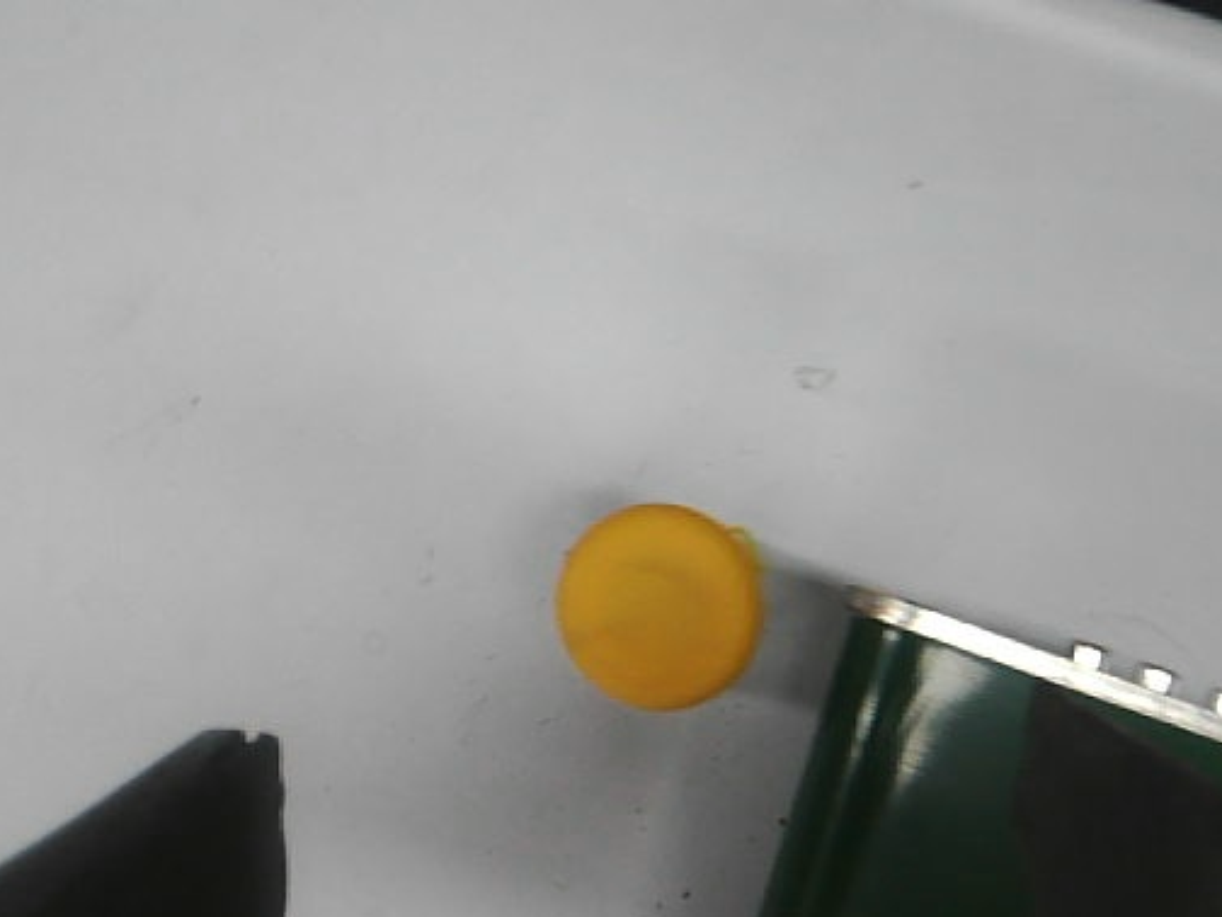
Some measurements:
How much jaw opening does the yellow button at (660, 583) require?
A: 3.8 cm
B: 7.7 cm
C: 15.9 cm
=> A
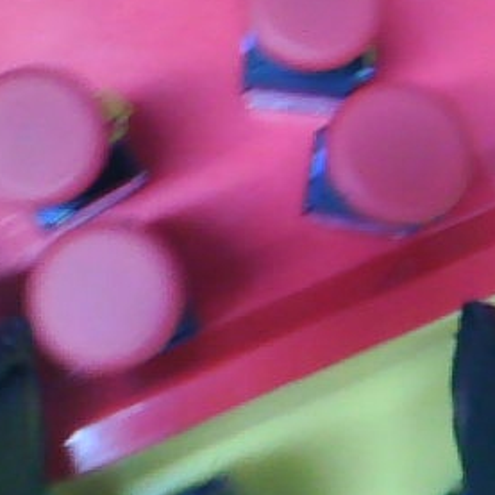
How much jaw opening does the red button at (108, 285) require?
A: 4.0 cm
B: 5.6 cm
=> A
